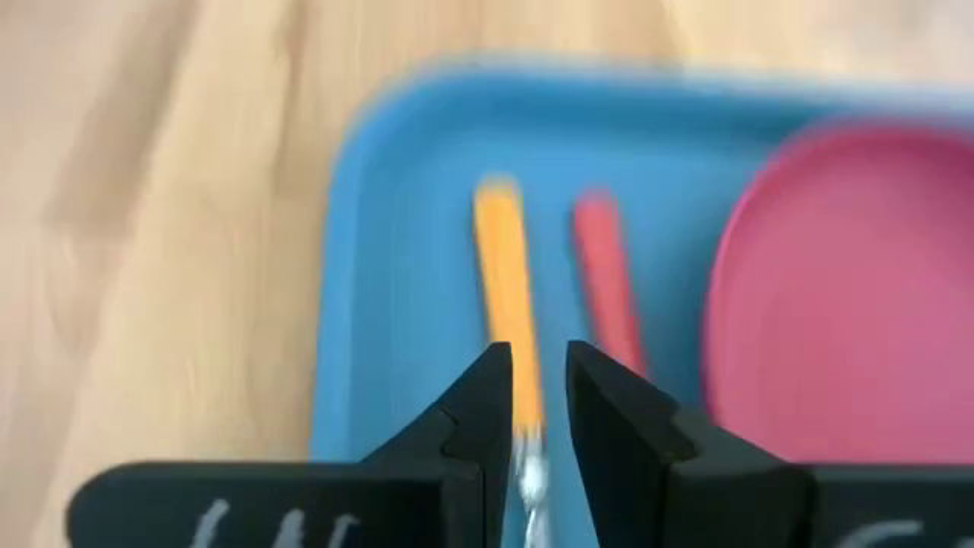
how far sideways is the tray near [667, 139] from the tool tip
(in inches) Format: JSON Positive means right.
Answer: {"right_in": 2.6}
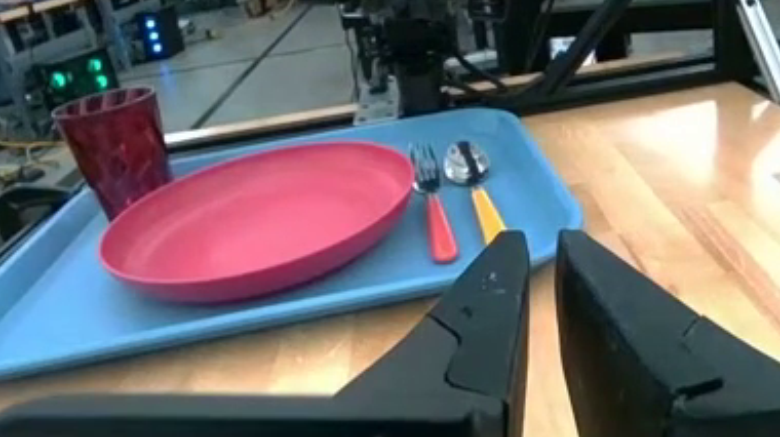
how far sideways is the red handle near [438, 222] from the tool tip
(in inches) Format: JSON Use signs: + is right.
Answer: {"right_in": -1.7}
